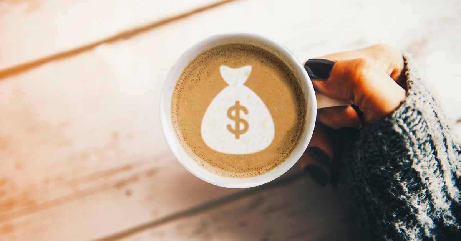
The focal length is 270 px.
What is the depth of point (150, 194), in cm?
20.2
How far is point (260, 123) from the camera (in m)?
0.164
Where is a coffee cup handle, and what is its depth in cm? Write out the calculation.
Location: (329, 101)
Endpoints: (315, 98), (351, 104)
Apparent span = √((351 - 315)² + (104 - 98)²) = 36 px
Real span ≈ 2.2 cm
Distance from the camera = focal length × real span / apparent span = 270 × 2.2 / 36 = 16.5 cm
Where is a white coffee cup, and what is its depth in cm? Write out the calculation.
Location: (279, 53)
Endpoints: (161, 125), (350, 103)
Apparent span = √((350 - 161)² + (125 - 103)²) = 190 px
Real span ≈ 11.3 cm
Distance from the camera = focal length × real span / apparent span = 270 × 11.3 / 190 = 16.1 cm
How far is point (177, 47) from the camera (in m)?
0.204
